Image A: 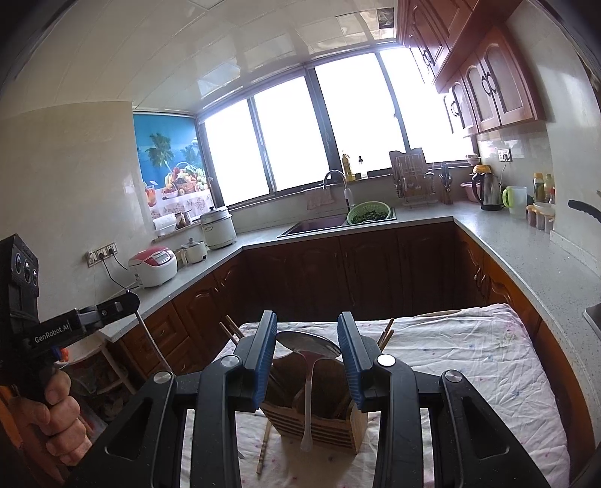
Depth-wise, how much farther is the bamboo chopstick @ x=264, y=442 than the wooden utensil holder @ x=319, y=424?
Depth difference is 6.0 cm.
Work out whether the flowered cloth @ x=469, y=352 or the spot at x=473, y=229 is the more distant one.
The spot at x=473, y=229 lies farther out.
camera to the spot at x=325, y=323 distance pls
61.6 cm.
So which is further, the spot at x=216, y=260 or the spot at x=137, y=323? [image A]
My answer is the spot at x=216, y=260.
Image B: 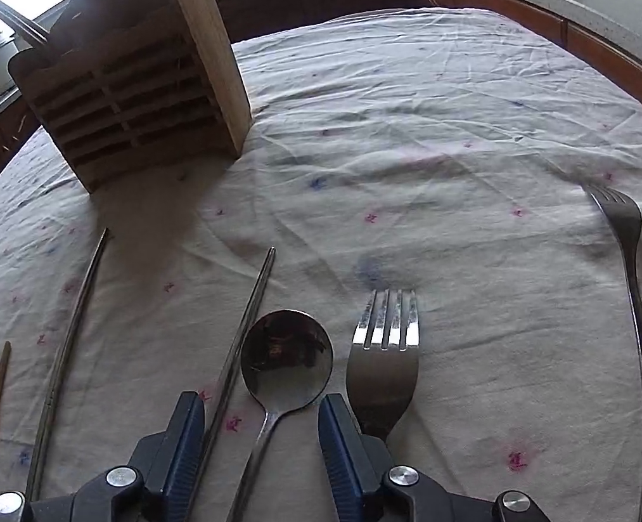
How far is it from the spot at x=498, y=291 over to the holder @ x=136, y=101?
The distance is about 24.4 cm.
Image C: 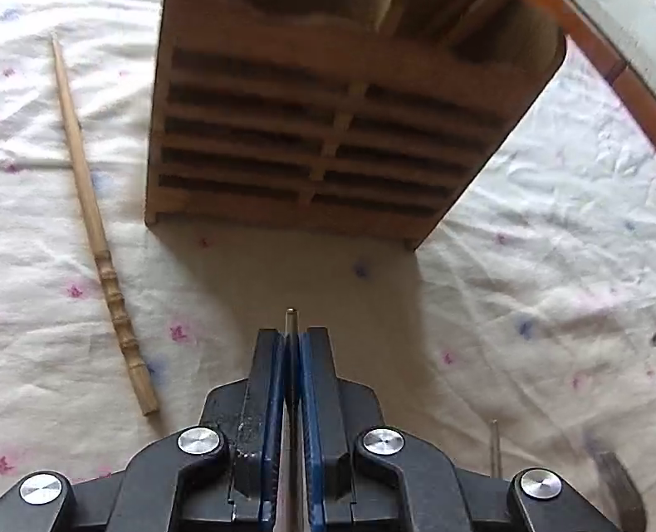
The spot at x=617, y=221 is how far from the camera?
That's 35.9 cm.
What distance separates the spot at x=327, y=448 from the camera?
Maybe 7.4 cm.
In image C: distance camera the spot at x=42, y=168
Close to 21.6 cm.
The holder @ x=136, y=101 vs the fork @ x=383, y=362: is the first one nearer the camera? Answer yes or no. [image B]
no
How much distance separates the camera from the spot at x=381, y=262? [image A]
About 137.1 cm from the camera.
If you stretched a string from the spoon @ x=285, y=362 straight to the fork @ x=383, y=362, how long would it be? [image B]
Around 3.5 cm, point to point.
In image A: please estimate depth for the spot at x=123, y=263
123.4 cm.
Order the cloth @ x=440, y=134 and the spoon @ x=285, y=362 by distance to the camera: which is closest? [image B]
Pretty sure it's the spoon.
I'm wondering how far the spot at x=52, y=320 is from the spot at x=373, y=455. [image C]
15.9 cm
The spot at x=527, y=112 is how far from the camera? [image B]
The camera is 24.4 cm from the spot at x=527, y=112.
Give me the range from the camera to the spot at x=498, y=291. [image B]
15.0 cm or so.
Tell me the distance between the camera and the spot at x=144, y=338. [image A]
Estimated at 85.8 cm.
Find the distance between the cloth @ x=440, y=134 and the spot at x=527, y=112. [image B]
roughly 8.1 cm
